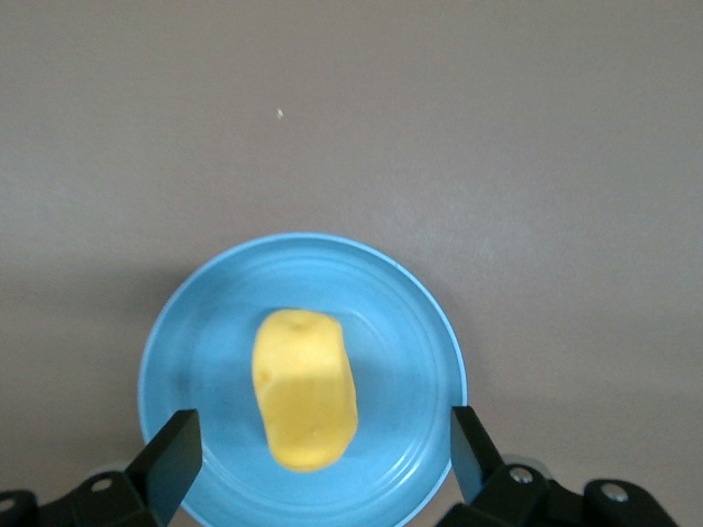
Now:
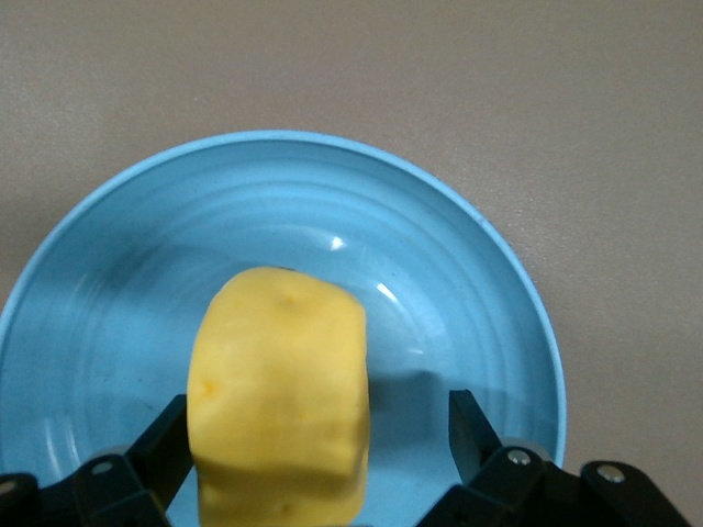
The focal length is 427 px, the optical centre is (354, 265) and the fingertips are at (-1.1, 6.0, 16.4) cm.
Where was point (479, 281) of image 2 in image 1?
[406, 297]
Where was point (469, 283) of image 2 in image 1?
[401, 299]
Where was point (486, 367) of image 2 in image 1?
[421, 348]
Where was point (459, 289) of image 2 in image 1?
[396, 303]
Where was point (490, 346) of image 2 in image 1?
[421, 334]
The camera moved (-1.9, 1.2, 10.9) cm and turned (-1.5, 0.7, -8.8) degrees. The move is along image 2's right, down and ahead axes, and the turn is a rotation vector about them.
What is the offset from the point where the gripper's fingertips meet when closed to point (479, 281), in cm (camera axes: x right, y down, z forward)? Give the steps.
Match in image 1: (406, 297)
Lens distortion: small
Without the rotation = (406, 297) rotated by (1.5, -0.7, 8.8) degrees = (396, 293)
Shift in x = 396 − 479 = -83 px
Pixels from centre = 396 − 354 = 42 px
Depth = (focal length × move right − pixels from centre × move ahead) ÷ shift = (427 × (-1.9) − 42 × 10.9) ÷ (-83) = (-811.3 − 457.8) ÷ (-83) = -1269.1 ÷ (-83) = 15.3 cm
Right of the camera = (x − centre x) × depth ÷ focal length = (479 − 354) × 15.3 ÷ 427 = 4.5 cm
Down from the camera = (y − centre y) × depth ÷ focal length = (281 − 265) × 15.3 ÷ 427 = 0.6 cm
From the fingertips = (right, down, depth) − fingertips = (4.5, 0.6, 15.3) − (-1.1, 6.0, 16.4) = (5.6, -5.4, -1.1) cm
Between the fingers? no
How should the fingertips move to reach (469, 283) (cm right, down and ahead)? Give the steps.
Match in image 1: (401, 299)
Lens distortion: small
Without the rotation = (401, 299) rotated by (1.5, -0.7, 8.8) degrees = (391, 294)
Shift in x = 391 − 469 = -78 px
Pixels from centre = 391 − 354 = 37 px
Depth = (focal length × move right − pixels from centre × move ahead) ÷ shift = (427 × (-1.9) − 37 × 10.9) ÷ (-78) = (-811.3 − 403.3) ÷ (-78) = -1214.6 ÷ (-78) = 15.6 cm
Right of the camera = (x − centre x) × depth ÷ focal length = (469 − 354) × 15.6 ÷ 427 = 4.2 cm
Down from the camera = (y − centre y) × depth ÷ focal length = (283 − 265) × 15.6 ÷ 427 = 0.7 cm
From the fingertips = (right, down, depth) − fingertips = (4.2, 0.7, 15.6) − (-1.1, 6.0, 16.4) = (5.3, -5.3, -0.8) cm
Between the fingers? no
